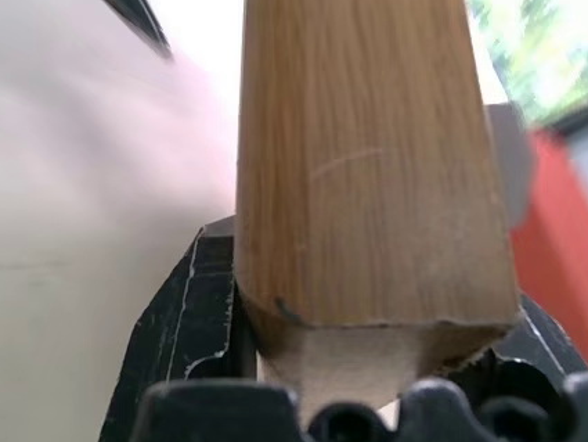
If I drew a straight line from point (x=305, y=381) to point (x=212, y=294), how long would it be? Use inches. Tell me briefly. Around 0.7 in.
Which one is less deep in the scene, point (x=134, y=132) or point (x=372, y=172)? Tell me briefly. That would be point (x=372, y=172).
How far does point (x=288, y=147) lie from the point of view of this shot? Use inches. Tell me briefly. Around 2.5 in.
